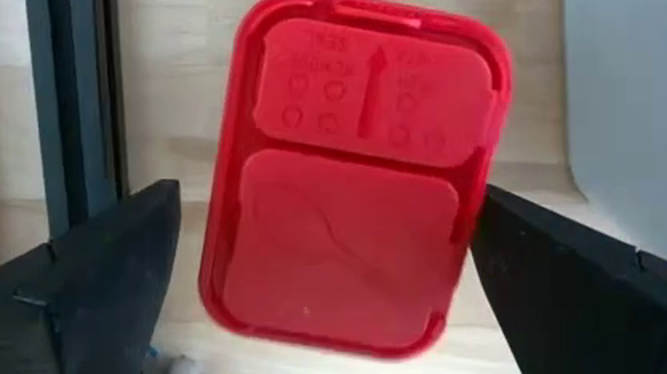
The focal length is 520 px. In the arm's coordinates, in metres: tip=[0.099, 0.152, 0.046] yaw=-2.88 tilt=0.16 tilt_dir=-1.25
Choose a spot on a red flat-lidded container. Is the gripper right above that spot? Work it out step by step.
Red flat-lidded container: pixel (352, 171)
Going straight down, the gripper lands at: (321, 204)
Error right in the picture ≈ 0.004 m
Error up in the picture ≈ 0.011 m
Picture right, in the arm's axes = (cos(yaw), sin(yaw)) = (cos(-2.88), sin(-2.88)) = (-0.966, -0.259)
Picture up, in the arm's axes = (-sin(yaw), cos(yaw)) = (0.259, -0.966)
Move = error right × picture right + error up × picture up = 0.004 × (-0.966, -0.259) + 0.011 × (0.259, -0.966) = (-0.001, -0.012) m
Target = tip + move = (0.099, 0.152) + (-0.001, -0.012) = (0.098, 0.140) m
Length of the move = √((-0.001)² + (-0.012)²) = 0.012 m
Lined up (within 0.02 m)? 0.012 < 0.02, so yes
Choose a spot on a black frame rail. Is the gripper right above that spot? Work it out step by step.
Black frame rail: pixel (69, 29)
Going straight down, the gripper lands at: (321, 204)
Error right in the picture ≈ -0.070 m
Error up in the picture ≈ 0.035 m
Picture right, in the arm's axes = (cos(yaw), sin(yaw)) = (cos(-2.88), sin(-2.88)) = (-0.966, -0.259)
Picture up, in the arm's axes = (-sin(yaw), cos(yaw)) = (0.259, -0.966)
Move = error right × picture right + error up × picture up = -0.070 × (-0.966, -0.259) + 0.035 × (0.259, -0.966) = (0.077, -0.016) m
Target = tip + move = (0.099, 0.152) + (0.077, -0.016) = (0.176, 0.136) m
Length of the move = √(0.077² + (-0.016)²) = 0.079 m
Lined up (within 0.02 m)? 0.079 ≥ 0.02, so no
